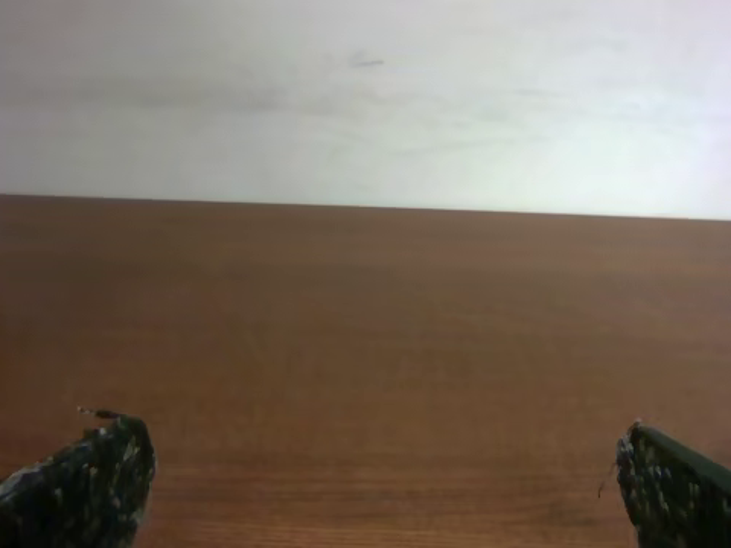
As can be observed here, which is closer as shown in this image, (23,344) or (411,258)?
(23,344)

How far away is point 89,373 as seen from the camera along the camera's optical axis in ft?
1.185

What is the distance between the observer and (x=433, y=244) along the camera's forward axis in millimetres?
539

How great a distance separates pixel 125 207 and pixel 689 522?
652mm

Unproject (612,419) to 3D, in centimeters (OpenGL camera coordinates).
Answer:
(16.6, -9.7, -32.0)

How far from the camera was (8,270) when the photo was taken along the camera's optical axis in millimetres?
484

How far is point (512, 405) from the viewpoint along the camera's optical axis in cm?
33.1

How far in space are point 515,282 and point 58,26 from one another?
556mm

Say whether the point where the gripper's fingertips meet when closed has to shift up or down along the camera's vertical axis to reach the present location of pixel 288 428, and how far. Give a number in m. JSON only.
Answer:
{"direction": "down", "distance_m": 0.064}

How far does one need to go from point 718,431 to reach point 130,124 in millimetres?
652

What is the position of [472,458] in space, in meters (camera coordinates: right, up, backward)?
(0.065, -0.112, -0.295)

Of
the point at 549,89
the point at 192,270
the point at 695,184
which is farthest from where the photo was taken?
the point at 695,184

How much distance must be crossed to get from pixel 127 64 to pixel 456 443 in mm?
537

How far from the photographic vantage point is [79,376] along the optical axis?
1.175 ft

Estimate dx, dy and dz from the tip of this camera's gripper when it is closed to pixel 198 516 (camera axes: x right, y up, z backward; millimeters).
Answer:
(-93, -95, -170)

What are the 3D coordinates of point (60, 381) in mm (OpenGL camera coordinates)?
(-211, -75, -355)

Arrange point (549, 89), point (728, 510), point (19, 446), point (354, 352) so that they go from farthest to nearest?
1. point (549, 89)
2. point (354, 352)
3. point (19, 446)
4. point (728, 510)

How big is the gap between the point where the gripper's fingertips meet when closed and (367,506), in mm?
198

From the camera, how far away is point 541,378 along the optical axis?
0.355 m

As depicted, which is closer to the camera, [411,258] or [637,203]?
[411,258]

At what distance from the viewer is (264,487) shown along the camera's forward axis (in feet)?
0.919

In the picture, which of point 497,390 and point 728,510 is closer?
point 728,510

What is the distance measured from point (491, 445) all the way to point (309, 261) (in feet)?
0.881

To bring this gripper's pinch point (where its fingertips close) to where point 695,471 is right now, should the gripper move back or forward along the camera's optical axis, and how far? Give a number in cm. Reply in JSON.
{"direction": "back", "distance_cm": 2.2}

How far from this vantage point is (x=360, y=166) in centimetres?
60.6

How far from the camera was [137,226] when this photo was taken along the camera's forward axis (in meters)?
0.570

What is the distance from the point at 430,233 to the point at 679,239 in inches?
11.49
